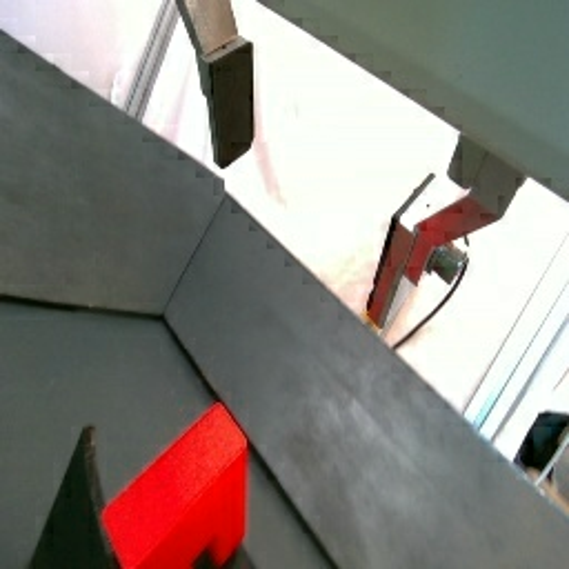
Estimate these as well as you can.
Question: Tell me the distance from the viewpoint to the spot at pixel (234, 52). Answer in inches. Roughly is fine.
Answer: 5 in

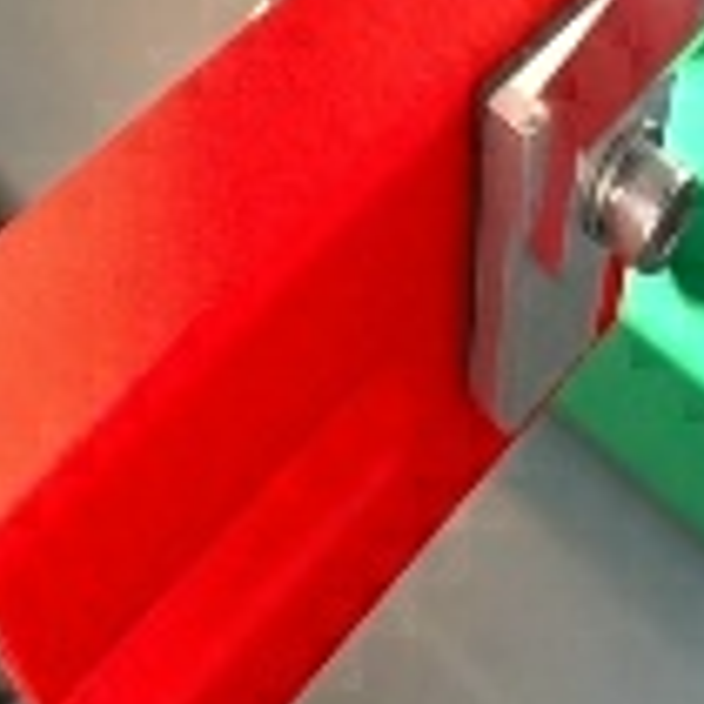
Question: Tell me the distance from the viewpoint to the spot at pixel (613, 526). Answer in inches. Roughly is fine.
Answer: 14 in

